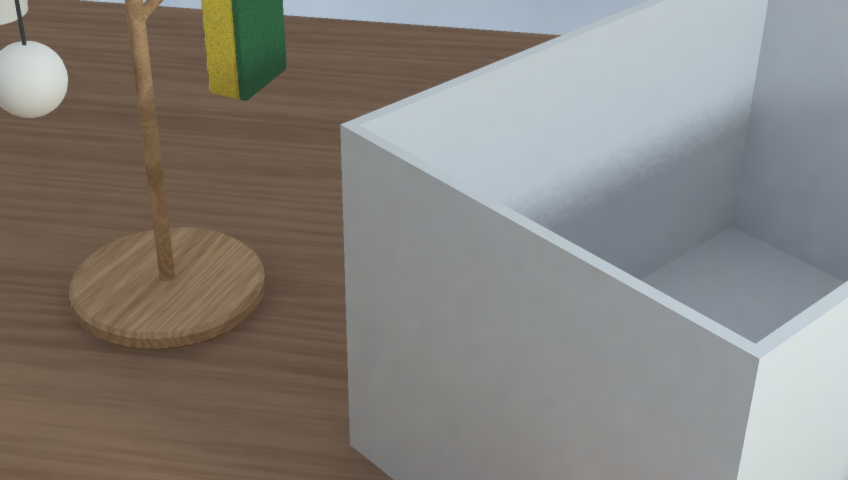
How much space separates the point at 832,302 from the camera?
21.38 inches

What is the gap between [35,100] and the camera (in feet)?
2.348

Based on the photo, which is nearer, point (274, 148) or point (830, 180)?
point (830, 180)

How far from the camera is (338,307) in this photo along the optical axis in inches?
35.82

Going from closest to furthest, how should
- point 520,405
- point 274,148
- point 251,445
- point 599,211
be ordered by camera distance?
1. point 520,405
2. point 251,445
3. point 599,211
4. point 274,148

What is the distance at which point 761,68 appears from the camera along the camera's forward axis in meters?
0.921

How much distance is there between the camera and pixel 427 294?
0.668 metres

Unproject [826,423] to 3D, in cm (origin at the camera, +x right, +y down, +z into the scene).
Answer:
(18.3, 8.3, 59.1)

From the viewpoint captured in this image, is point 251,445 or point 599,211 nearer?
point 251,445

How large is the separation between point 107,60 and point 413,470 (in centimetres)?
65.2

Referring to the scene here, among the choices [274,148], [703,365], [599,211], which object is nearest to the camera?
[703,365]

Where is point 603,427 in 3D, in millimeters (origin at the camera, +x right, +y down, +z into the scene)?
(83, 87, 600)

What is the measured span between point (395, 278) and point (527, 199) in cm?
14.6

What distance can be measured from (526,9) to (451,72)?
2.214 meters

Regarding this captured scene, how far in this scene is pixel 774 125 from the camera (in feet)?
3.055

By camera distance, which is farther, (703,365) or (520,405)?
(520,405)

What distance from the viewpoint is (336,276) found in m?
0.942

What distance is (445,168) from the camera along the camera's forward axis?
2.405 feet

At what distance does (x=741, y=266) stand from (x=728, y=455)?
0.426m

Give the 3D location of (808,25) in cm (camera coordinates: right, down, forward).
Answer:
(26.0, -14.5, 87.9)

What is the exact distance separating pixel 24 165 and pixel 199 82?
198mm

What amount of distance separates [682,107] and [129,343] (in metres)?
0.403

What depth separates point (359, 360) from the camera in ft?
2.445
